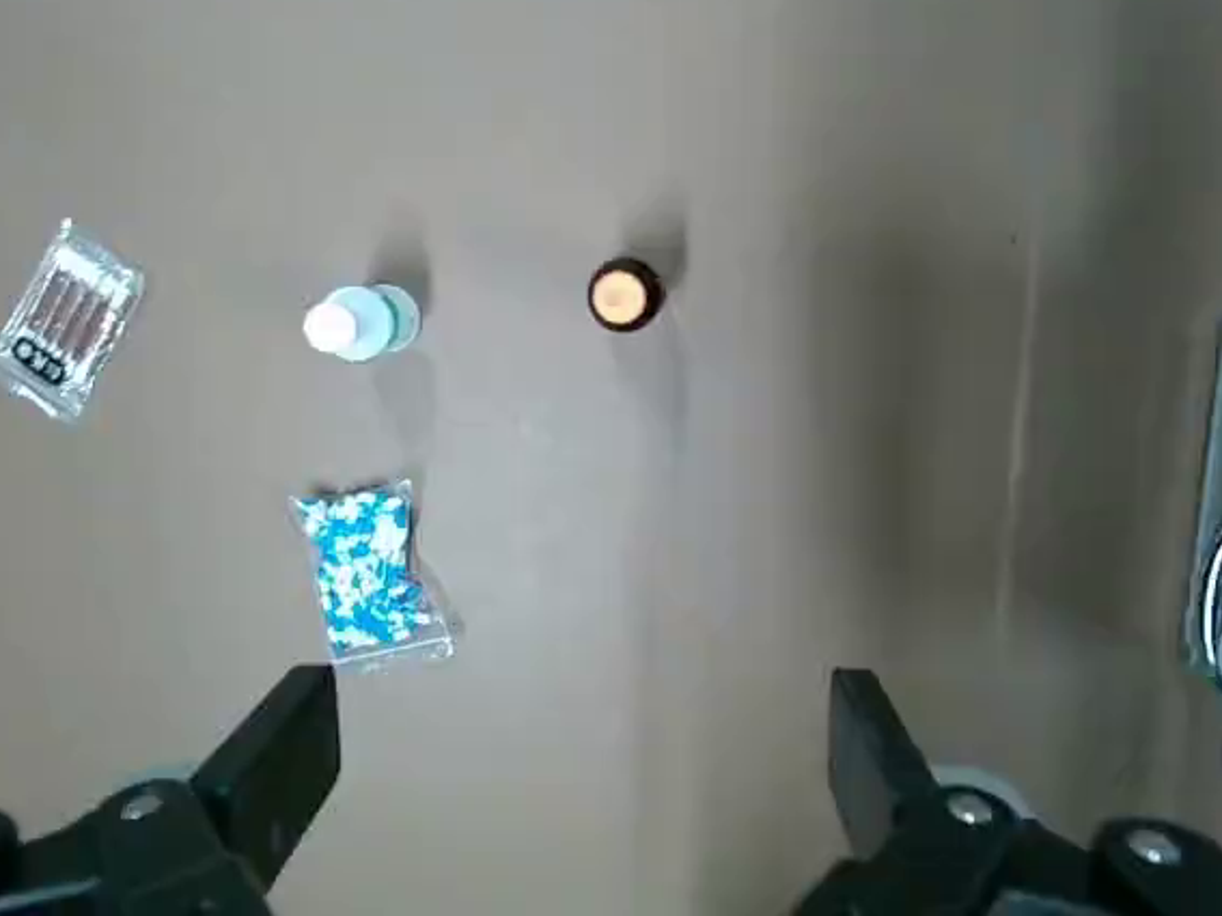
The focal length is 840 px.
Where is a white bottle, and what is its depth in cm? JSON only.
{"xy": [358, 324], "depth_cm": 49.9}
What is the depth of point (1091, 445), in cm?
56.4
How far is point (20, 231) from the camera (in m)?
0.59
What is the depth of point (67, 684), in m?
0.65
